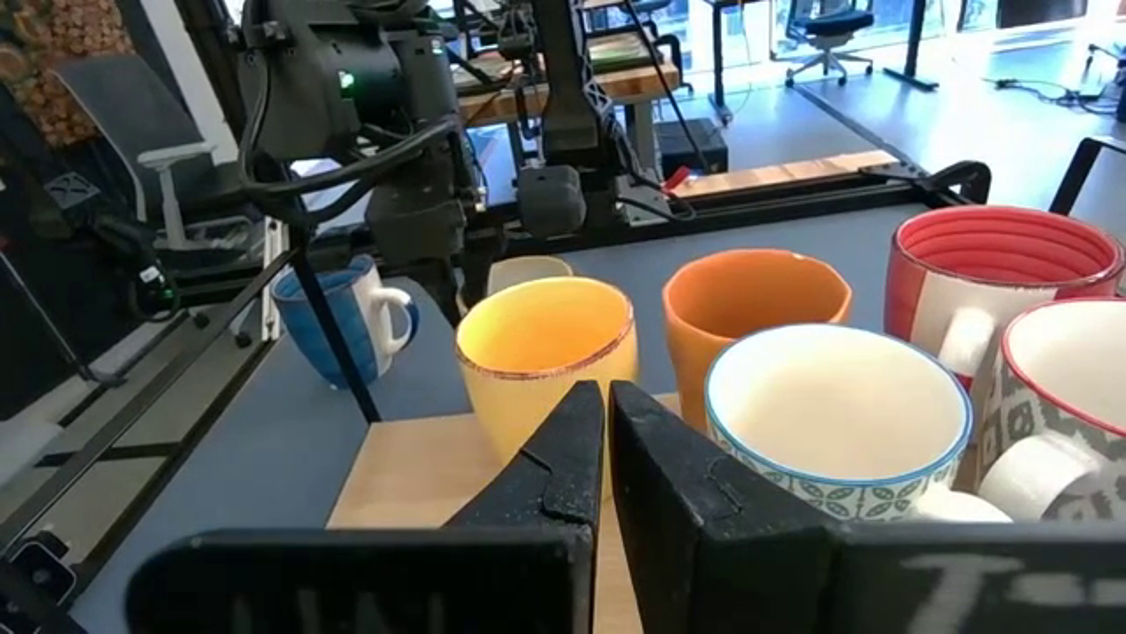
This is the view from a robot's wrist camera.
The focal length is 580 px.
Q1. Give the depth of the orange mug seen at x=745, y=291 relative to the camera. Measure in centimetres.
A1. The orange mug seen at x=745, y=291 sits about 31.0 cm away.

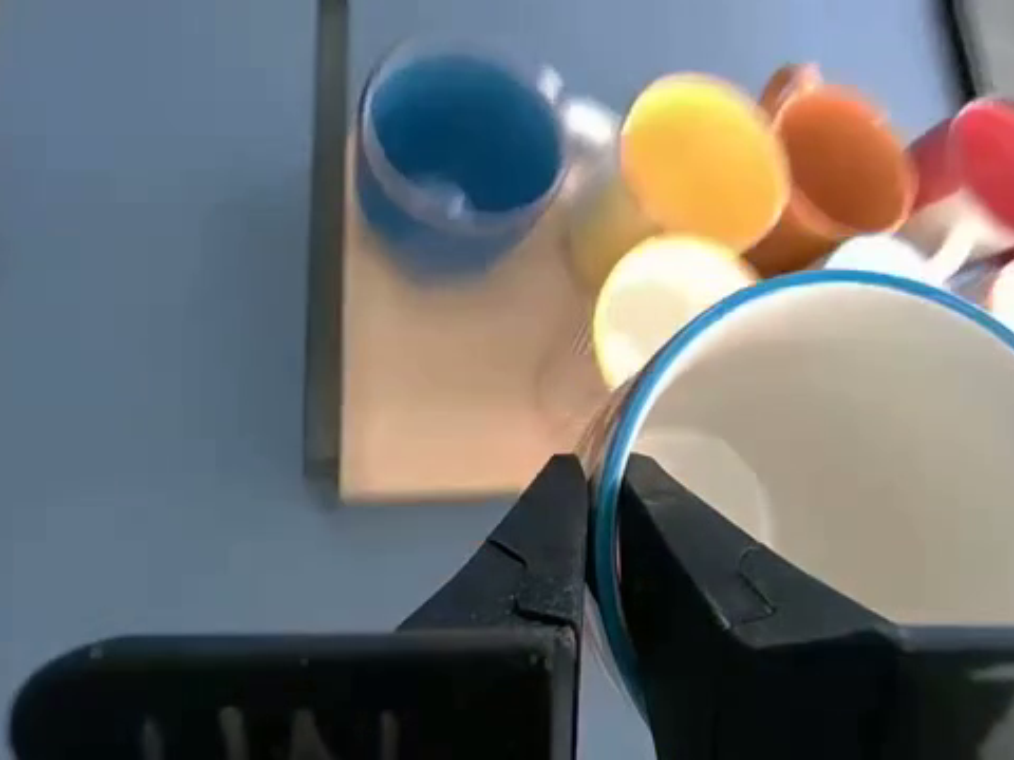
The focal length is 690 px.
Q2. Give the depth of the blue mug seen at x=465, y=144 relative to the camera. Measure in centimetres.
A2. The blue mug seen at x=465, y=144 sits about 32.5 cm away.

